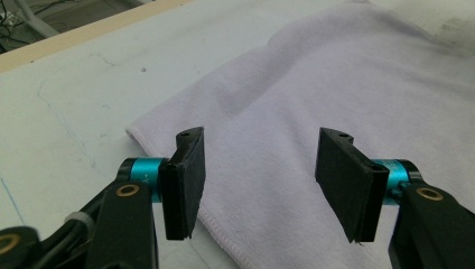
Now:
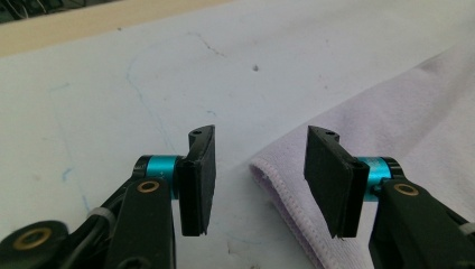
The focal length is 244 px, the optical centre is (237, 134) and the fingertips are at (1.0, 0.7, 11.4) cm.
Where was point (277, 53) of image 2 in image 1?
[162, 56]
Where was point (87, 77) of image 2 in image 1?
[4, 100]
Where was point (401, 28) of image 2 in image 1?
[268, 20]
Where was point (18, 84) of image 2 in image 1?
out of view
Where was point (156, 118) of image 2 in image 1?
[61, 118]
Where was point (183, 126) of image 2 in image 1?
[83, 119]
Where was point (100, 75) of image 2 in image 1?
[15, 97]
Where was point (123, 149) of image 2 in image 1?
[33, 143]
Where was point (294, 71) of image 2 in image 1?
[174, 66]
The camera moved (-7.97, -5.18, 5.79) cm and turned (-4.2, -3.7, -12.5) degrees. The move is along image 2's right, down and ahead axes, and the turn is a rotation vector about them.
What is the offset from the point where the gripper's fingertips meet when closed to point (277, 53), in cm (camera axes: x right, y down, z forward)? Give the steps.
Match in image 1: (162, 56)
Lens distortion: small
Corrected for the turn = (162, 56) rotated by (4.2, 3.7, 12.5) degrees = (198, 24)
Shift in x = 198 - 277 = -79 px
Pixels from centre = 198 - 237 = -39 px
Depth = (focal length * move right - pixels from centre * move ahead) / shift = (244 * (-7.97) - (-39) * 5.79) / (-79) = (-1944.68 - (-225.81)) / (-79) = -1718.87 / (-79) = 21.8 cm
Right of the camera = (x - centre x) * depth / focal length = (277 - 237) * 21.8 / 244 = 3.6 cm
Down from the camera = (y - centre y) * depth / focal length = (53 - 134) * 21.8 / 244 = -7.2 cm
Offset = (right, down, depth) - fingertips = (3.6, -7.2, 21.8) - (1.0, 0.7, 11.4) = (2.6, -7.9, 10.4) cm
Between the fingers? no
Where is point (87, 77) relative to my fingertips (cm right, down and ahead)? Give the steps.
Match in image 1: (4, 100)
Lens distortion: small
Corrected for the turn = (4, 100) rotated by (4.2, 3.7, 12.5) degrees = (42, 38)
Shift in x = 42 - 87 = -45 px
Pixels from centre = 42 - 237 = -195 px
Depth = (focal length * move right - pixels from centre * move ahead) / shift = (244 * (-7.97) - (-195) * 5.79) / (-45) = (-1944.68 - (-1129.05)) / (-45) = -815.63 / (-45) = 18.1 cm
Right of the camera = (x - centre x) * depth / focal length = (87 - 237) * 18.1 / 244 = -11.1 cm
Down from the camera = (y - centre y) * depth / focal length = (77 - 134) * 18.1 / 244 = -4.2 cm
Offset = (right, down, depth) - fingertips = (-11.1, -4.2, 18.1) - (1.0, 0.7, 11.4) = (-12.1, -4.9, 6.7) cm
Between the fingers? no
